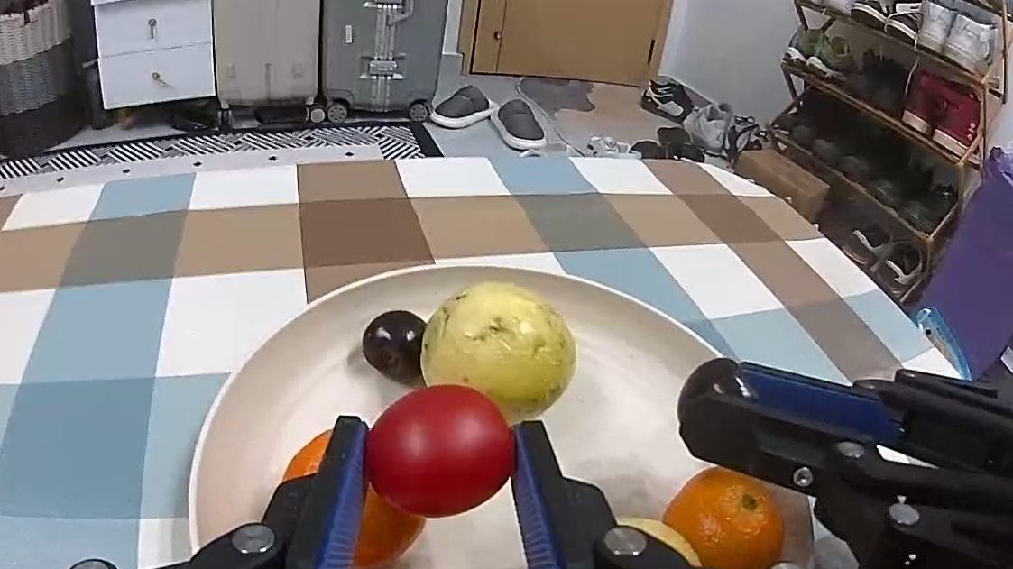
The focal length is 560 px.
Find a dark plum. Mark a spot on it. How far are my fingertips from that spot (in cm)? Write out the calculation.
Where the fingertips would meet: at (439, 437), depth ≈ 13.1 cm
Dark plum: at (392, 343), depth ≈ 19.9 cm
Ahead = object depth − fingertip depth = 19.9 − 13.1 = 6.8 cm
Right of the fingertips ≈ -1.7 cm
Down from the fingertips ≈ -1.7 cm
Total distance = √(ahead² + right² + down²) = √(6.8² + (-1.7)² + (-1.7)²) = 7.2 cm
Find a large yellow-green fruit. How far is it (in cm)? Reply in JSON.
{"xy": [499, 350], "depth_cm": 16.6}
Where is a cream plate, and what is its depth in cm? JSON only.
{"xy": [239, 438], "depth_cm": 16.2}
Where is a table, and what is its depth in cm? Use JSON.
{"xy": [4, 373], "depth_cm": 18.5}
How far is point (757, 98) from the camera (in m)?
1.988
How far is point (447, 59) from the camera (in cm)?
227.4
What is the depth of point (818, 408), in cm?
13.5
